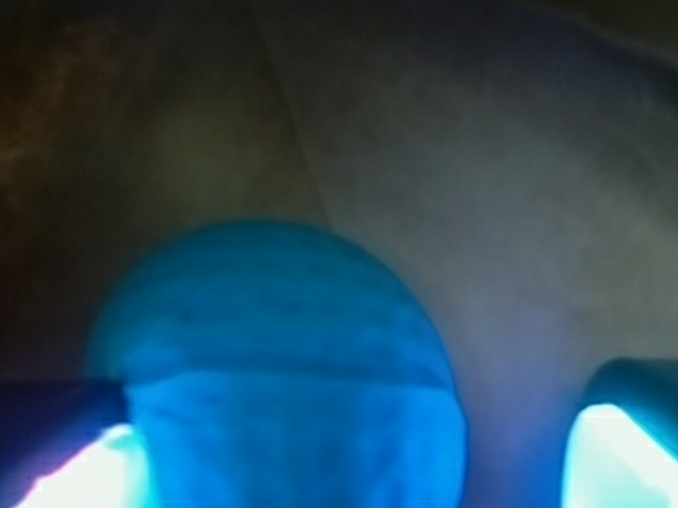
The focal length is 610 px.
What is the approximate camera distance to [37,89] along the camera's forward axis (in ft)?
0.269

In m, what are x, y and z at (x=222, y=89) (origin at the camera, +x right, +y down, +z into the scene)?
(-0.016, -0.022, 0.082)

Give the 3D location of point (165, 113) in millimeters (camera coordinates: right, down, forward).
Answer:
(-24, -19, 83)

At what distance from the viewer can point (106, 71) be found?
83 millimetres

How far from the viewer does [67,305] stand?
0.086m

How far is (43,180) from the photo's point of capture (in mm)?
85

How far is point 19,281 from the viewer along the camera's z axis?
0.284 feet

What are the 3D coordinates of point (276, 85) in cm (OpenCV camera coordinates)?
(-0.8, -2.2, 8.0)

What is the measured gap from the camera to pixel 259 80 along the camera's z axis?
3.18 inches

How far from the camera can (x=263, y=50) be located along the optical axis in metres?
0.080

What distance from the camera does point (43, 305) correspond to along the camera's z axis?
0.284 feet

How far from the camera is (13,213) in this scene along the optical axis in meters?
0.085
